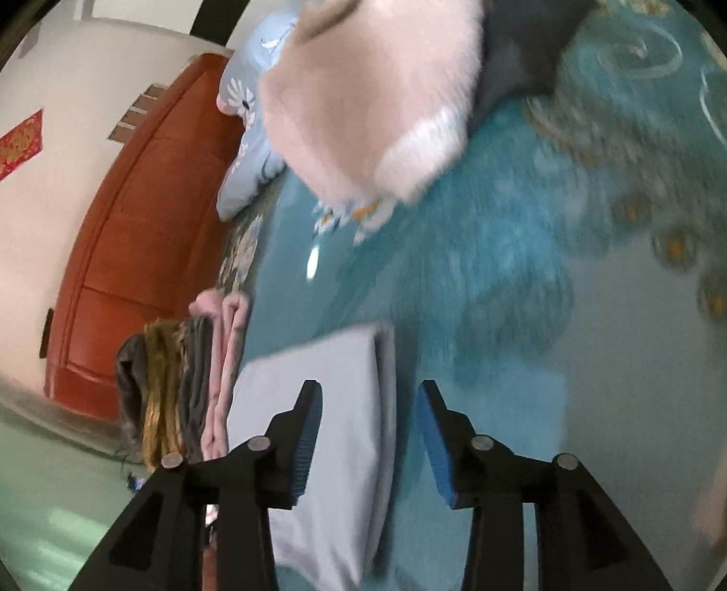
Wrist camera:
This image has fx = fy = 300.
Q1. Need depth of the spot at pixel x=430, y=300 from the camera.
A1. Somewhere near 16.7 cm.

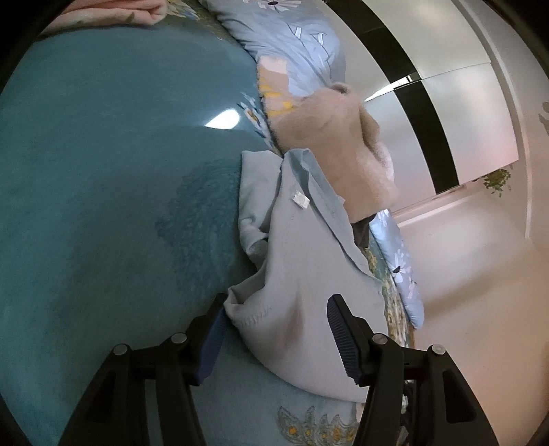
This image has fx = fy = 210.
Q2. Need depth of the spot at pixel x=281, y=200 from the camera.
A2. Somewhere near 18.8 cm.

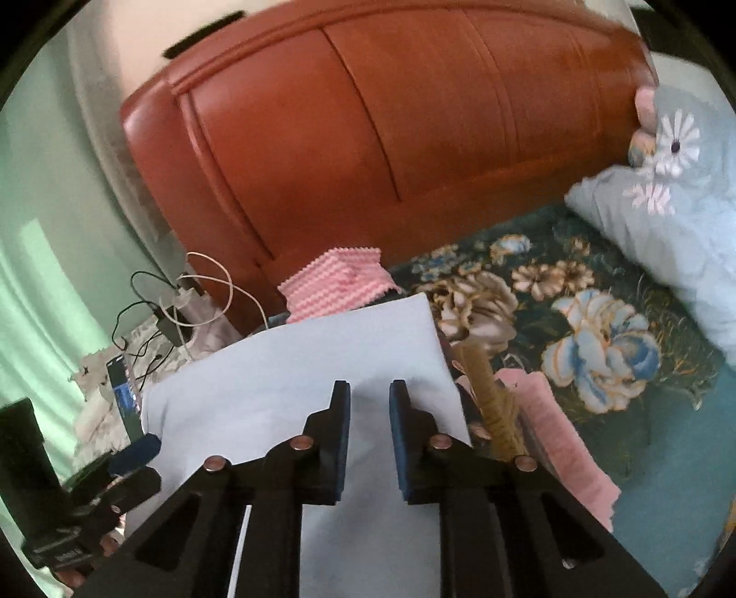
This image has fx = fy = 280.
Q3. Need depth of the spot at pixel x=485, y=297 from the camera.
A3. Somewhere near 42.5 cm.

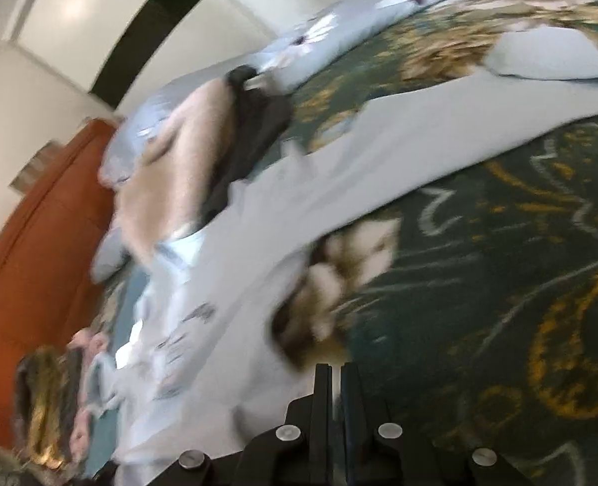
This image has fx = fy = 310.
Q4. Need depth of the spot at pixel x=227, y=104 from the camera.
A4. Somewhere near 45.2 cm.

